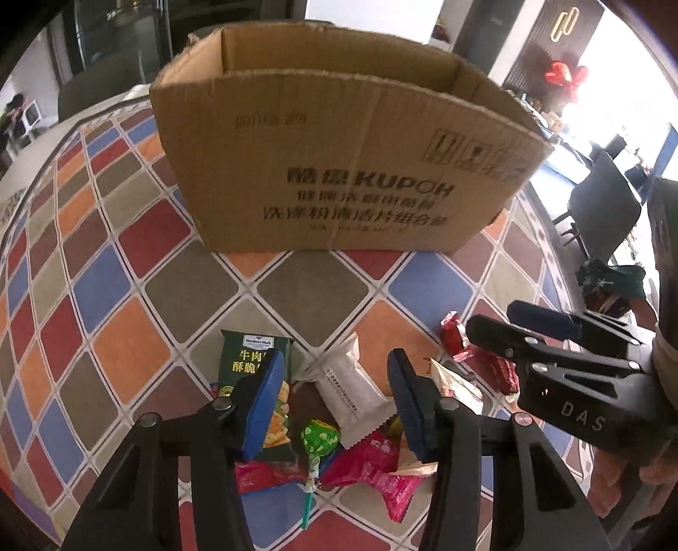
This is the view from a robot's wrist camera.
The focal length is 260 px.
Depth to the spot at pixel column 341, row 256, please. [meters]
0.216

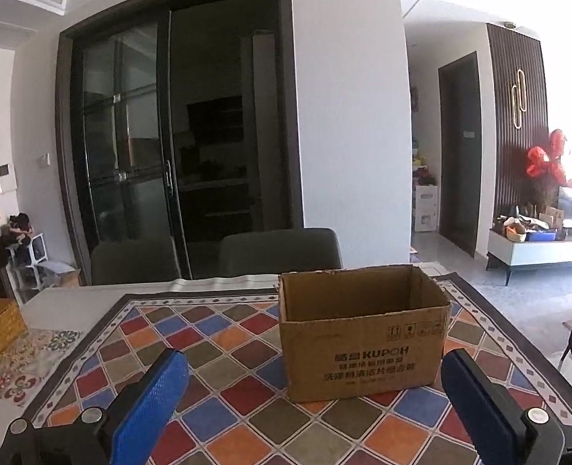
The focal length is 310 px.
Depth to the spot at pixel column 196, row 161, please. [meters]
1.796

